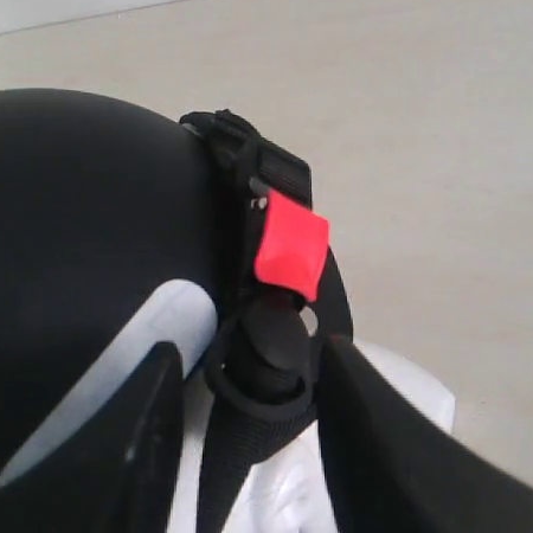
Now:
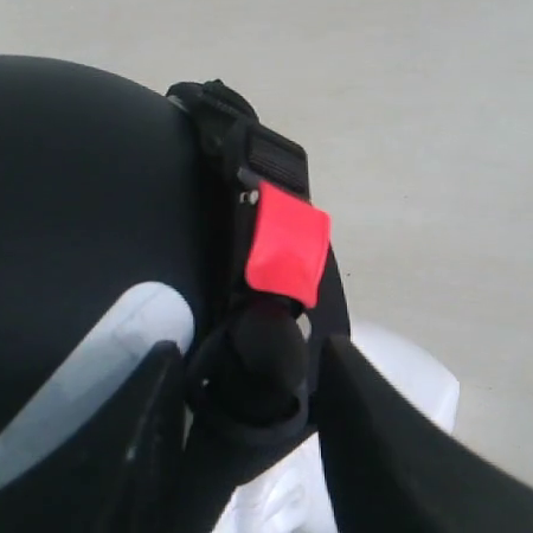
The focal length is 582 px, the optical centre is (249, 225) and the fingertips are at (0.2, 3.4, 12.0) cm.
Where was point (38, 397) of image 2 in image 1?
[88, 376]
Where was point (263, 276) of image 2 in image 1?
[270, 271]
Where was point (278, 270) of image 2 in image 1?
[284, 267]
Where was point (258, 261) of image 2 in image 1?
[266, 258]
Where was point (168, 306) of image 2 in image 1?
[195, 299]
